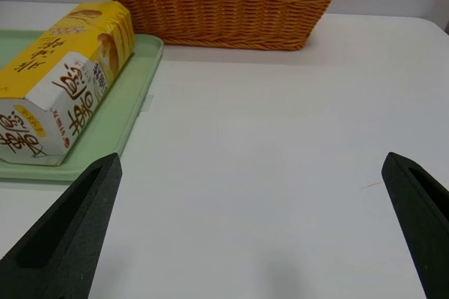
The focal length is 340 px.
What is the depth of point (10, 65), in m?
0.26
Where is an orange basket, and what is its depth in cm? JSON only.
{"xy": [233, 17], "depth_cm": 40.7}
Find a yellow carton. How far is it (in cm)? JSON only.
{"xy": [31, 108], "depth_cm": 23.1}
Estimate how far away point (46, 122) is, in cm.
24.1
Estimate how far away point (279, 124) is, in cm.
32.4
